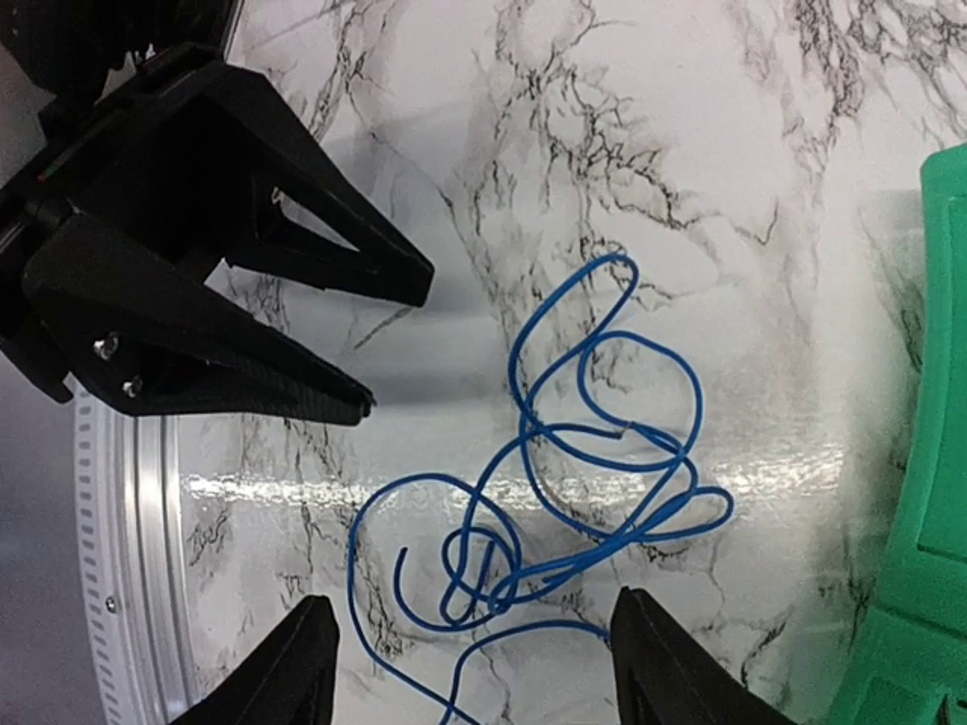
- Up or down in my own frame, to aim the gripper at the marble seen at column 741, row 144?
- Up
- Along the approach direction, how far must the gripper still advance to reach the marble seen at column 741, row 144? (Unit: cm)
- Approximately 10.3 cm
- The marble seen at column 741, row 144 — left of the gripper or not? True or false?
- False
